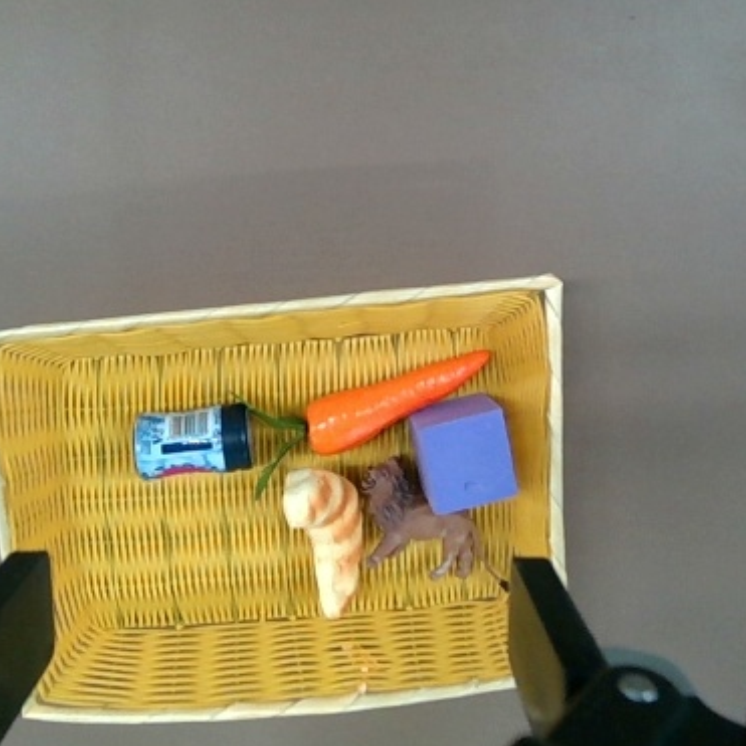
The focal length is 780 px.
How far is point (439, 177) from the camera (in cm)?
56.3
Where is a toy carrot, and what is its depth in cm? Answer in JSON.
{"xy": [342, 419], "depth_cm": 54.6}
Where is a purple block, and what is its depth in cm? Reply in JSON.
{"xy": [459, 433], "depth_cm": 52.1}
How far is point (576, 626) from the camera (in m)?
0.121
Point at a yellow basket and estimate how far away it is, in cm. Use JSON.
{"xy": [185, 598], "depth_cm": 59.2}
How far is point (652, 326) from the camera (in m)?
0.581
